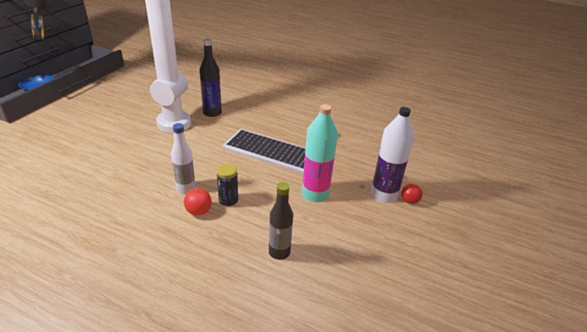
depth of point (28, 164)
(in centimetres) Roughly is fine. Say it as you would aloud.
one hundred thirty-six centimetres
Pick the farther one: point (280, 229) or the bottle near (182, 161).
the bottle near (182, 161)
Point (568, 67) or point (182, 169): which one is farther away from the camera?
point (568, 67)
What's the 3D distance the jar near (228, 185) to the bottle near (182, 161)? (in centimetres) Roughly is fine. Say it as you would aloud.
fifteen centimetres
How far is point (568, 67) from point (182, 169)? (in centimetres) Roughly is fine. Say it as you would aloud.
two hundred twenty centimetres
